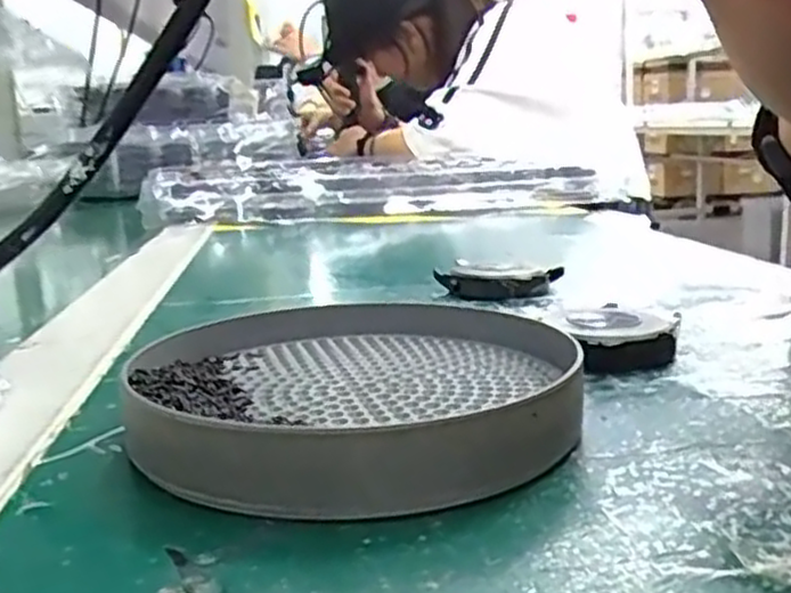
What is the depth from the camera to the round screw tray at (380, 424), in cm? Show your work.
Opposite edges: (121, 410), (583, 410)
True span across the view ≈ 12.1 cm
Apparent span = 583 - 121 = 462 px
Focal length ≈ 830 px
Depth = focal length * true span / apparent span = 830 * 12.1 / 462 = 21.7 cm
